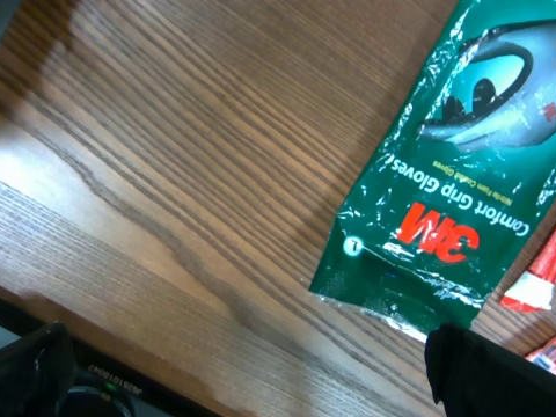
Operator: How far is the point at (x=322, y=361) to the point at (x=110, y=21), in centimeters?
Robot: 29.2 centimeters.
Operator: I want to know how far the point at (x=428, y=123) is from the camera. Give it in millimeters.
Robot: 249 millimeters.
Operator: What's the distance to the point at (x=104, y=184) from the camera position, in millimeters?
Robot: 253 millimeters.
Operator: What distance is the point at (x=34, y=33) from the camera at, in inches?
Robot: 8.8 inches.
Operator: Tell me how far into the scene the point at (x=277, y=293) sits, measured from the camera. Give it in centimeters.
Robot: 28.9 centimeters.
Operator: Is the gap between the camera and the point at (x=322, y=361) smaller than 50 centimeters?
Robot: Yes.
